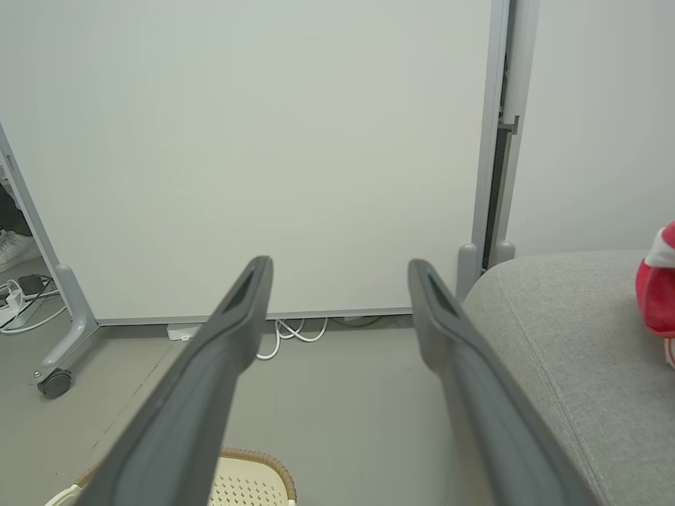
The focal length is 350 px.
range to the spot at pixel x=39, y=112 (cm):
66.6
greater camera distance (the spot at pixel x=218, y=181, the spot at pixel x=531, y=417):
spot at pixel x=218, y=181
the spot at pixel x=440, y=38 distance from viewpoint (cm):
57.7
